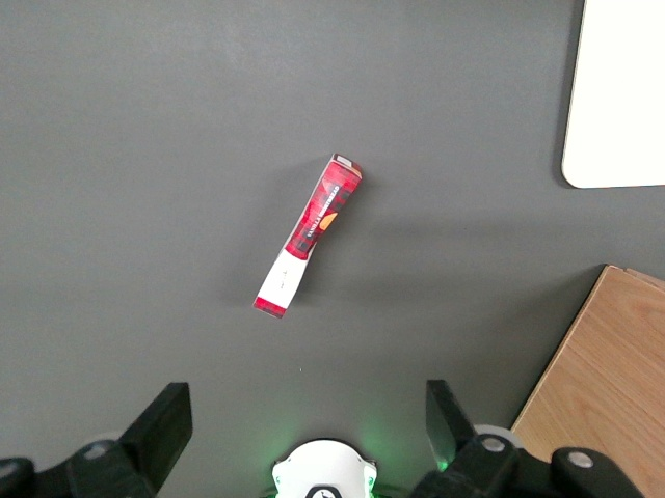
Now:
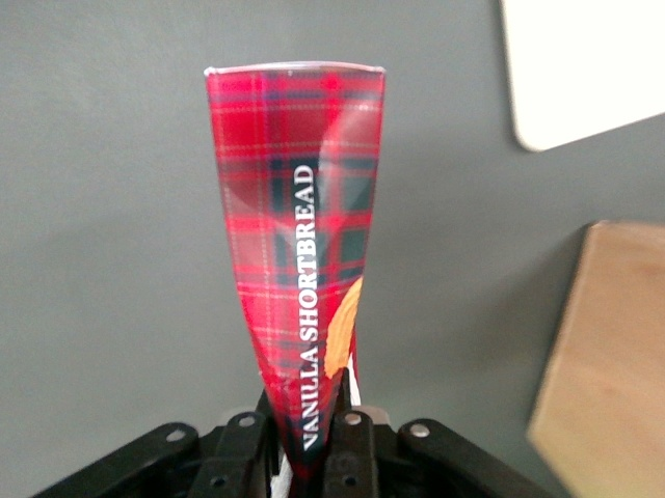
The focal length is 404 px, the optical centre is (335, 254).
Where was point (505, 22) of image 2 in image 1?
[574, 76]
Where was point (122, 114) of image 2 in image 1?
[257, 73]
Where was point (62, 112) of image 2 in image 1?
[216, 60]
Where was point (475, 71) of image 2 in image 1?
[539, 109]
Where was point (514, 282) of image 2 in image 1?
[527, 296]
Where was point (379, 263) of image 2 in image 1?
[419, 245]
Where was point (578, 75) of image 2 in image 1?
[625, 134]
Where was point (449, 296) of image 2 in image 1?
[468, 291]
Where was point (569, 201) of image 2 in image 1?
[592, 239]
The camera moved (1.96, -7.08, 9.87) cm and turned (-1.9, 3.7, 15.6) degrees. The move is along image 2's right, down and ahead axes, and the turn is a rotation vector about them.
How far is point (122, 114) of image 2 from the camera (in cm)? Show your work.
Match in image 1: (257, 73)
Lens distortion: small
Corrected for the turn = (257, 73) rotated by (1.9, -3.7, -15.6) degrees = (179, 86)
Disparity in x = 179 - 122 = 57 px
Pixels from centre = 179 - 335 = -156 px
Depth = (focal length · move right - pixels from centre · move ahead) / disparity = (404 · 1.96 - (-156) · 9.87) / 57 = (791.84 - (-1539.72)) / 57 = 2331.56 / 57 = 40.9 cm
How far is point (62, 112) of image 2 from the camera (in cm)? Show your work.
Match in image 1: (216, 60)
Lens distortion: small
Corrected for the turn = (216, 60) rotated by (1.9, -3.7, -15.6) degrees = (133, 83)
Disparity in x = 133 - 62 = 71 px
Pixels from centre = 133 - 335 = -202 px
Depth = (focal length · move right - pixels from centre · move ahead) / disparity = (404 · 1.96 - (-202) · 9.87) / 71 = (791.84 - (-1993.74)) / 71 = 2785.58 / 71 = 39.2 cm
